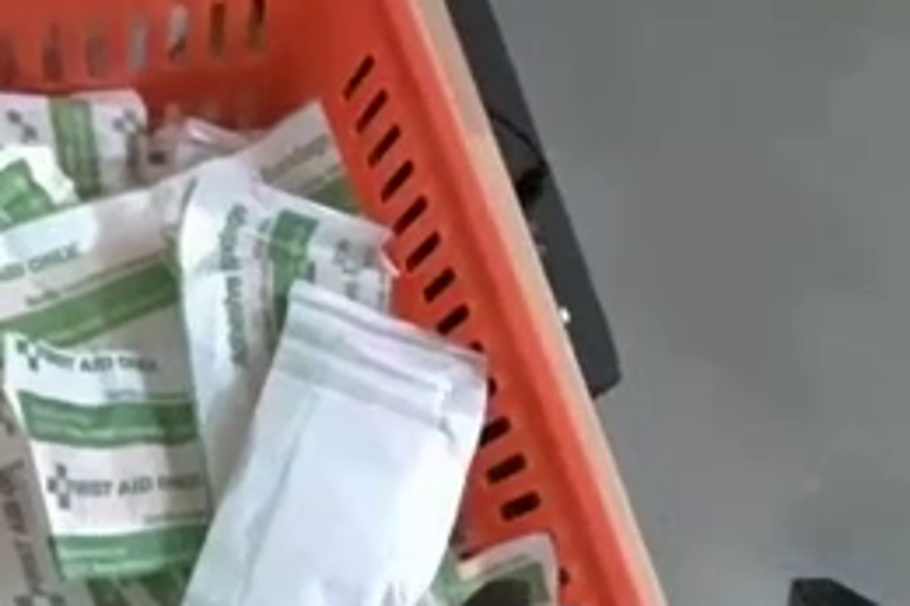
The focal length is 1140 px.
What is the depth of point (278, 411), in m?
0.168
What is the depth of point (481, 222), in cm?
19.3
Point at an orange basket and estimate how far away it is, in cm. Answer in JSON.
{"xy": [253, 22], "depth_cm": 20.1}
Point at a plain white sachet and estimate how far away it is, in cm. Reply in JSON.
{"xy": [341, 499], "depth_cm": 16.6}
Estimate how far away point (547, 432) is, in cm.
19.0
